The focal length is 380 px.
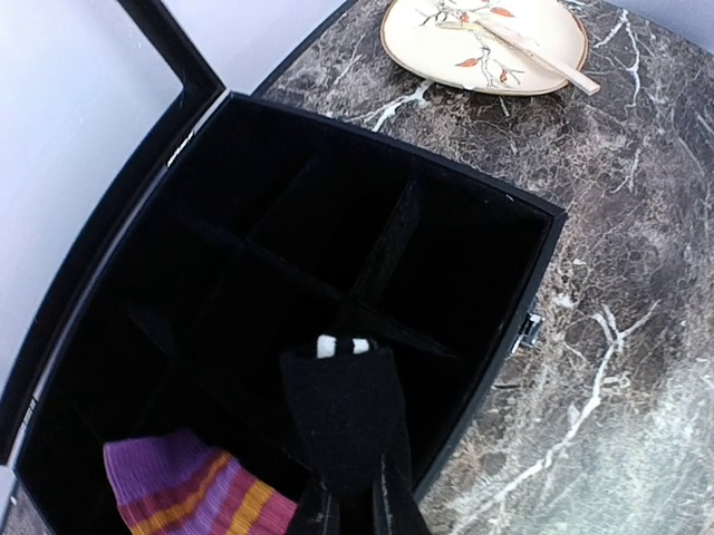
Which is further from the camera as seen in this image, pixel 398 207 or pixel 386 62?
pixel 386 62

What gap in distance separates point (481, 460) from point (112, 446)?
229mm

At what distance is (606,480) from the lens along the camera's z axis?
0.180 meters

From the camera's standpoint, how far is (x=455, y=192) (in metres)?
0.206

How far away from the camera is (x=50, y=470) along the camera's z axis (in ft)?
0.656

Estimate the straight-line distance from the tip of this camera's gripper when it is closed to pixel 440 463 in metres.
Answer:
0.076

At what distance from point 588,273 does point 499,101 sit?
0.533 ft

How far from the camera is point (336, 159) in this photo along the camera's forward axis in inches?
9.41

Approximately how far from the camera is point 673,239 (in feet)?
0.715

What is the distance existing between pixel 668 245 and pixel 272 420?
301 mm

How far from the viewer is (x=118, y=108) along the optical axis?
8.99 inches

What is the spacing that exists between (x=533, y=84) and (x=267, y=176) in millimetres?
235

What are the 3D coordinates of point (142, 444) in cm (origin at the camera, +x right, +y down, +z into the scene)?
(-13.0, 11.1, 20.1)

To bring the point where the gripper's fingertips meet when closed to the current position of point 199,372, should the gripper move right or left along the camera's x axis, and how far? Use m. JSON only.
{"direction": "left", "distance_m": 0.090}

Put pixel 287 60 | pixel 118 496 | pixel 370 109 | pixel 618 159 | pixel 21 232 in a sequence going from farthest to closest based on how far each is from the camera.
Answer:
pixel 287 60 → pixel 370 109 → pixel 618 159 → pixel 21 232 → pixel 118 496

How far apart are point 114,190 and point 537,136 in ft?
1.064

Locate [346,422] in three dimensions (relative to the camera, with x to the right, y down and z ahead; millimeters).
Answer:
(0, 36, 84)

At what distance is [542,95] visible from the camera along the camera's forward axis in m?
0.282

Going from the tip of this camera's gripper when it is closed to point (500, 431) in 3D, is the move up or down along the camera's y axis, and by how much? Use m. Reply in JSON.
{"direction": "down", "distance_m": 0.047}

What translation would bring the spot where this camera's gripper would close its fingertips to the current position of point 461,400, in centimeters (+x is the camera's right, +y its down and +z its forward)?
(4.8, 0.5, 6.7)

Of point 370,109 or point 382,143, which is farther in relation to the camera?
point 370,109

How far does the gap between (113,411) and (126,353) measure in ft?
0.141

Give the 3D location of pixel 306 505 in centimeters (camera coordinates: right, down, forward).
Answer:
(-0.9, 4.9, 6.8)

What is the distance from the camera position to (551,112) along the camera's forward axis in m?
0.275

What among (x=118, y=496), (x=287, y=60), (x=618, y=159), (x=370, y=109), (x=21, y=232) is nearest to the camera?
(x=118, y=496)

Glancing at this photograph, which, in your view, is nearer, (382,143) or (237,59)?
(382,143)

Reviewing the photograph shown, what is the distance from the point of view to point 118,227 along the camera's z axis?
234mm
